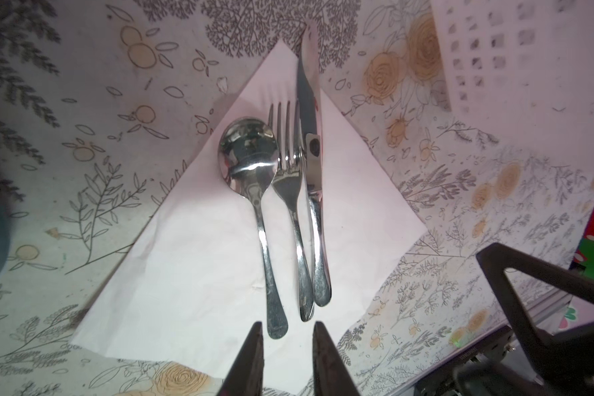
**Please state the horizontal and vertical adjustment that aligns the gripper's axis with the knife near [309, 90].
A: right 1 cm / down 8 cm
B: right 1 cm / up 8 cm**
B

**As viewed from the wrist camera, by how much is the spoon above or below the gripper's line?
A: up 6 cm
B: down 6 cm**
A

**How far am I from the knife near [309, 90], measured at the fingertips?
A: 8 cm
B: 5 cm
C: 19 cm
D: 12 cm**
D

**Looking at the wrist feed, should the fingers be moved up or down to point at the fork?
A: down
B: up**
B

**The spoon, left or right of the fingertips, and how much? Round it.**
Left 2 cm.

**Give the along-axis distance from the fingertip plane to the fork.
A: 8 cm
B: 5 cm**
A

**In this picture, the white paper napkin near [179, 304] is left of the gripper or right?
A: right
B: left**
B

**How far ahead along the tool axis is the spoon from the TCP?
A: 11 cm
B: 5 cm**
B

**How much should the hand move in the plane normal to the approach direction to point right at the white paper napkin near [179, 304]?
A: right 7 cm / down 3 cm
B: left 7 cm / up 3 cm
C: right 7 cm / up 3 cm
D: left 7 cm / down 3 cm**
D

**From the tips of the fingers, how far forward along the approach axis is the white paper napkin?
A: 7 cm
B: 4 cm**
B

